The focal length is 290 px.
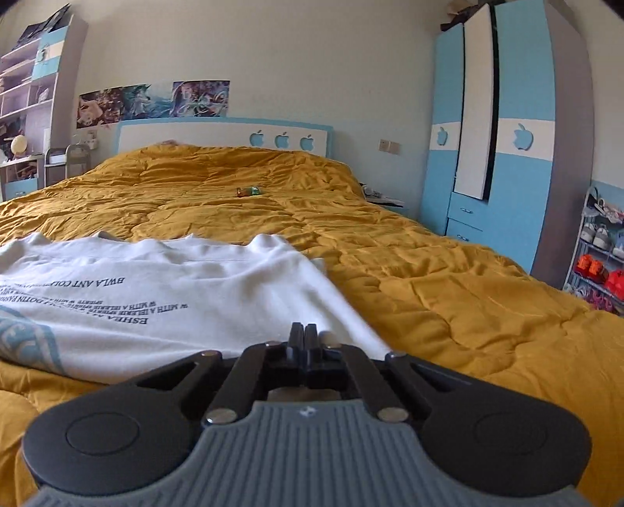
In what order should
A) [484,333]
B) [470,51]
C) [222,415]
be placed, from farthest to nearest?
[470,51] > [484,333] > [222,415]

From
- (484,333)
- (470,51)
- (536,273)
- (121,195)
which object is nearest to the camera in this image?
(484,333)

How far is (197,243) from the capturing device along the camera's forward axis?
36.4 centimetres

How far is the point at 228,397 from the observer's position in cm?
6.2

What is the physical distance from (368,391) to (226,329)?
0.110m

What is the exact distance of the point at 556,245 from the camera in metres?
1.158

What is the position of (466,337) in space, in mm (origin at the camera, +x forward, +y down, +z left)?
(188, 56, -118)

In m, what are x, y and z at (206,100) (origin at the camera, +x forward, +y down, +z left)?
(1.732, -1.135, 0.712)

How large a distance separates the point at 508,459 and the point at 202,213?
577mm

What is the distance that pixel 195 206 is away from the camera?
2.123ft

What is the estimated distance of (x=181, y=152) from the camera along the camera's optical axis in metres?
1.507

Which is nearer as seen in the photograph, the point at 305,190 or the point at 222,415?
the point at 222,415

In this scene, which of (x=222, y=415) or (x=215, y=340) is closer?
(x=222, y=415)

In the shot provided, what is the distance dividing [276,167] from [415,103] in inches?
53.36

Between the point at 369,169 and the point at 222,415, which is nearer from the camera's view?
the point at 222,415

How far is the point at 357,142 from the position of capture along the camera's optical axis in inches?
80.11

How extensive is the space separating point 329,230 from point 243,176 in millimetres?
1106

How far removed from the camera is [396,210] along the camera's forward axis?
1.805 meters

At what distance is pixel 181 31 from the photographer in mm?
1485

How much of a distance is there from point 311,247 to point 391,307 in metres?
0.233

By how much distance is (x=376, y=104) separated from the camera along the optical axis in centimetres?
195.7

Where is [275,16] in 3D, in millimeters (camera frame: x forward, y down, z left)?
(1578, -1809, 240)

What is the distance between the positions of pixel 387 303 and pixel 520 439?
0.661 ft
